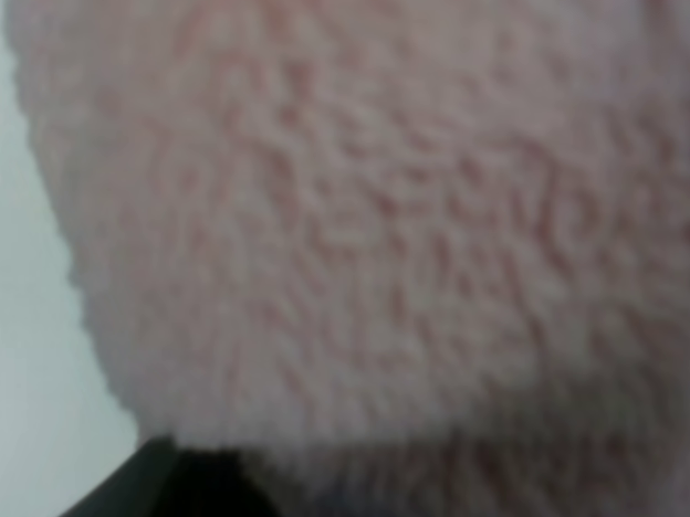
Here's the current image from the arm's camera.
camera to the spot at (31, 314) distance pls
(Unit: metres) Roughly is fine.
0.19

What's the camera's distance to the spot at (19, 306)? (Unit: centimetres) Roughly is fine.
19

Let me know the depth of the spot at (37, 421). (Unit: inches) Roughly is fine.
8

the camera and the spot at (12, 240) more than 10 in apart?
No

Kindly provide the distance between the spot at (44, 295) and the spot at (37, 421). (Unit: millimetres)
43

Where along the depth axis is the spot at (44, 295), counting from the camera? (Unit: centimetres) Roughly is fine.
19

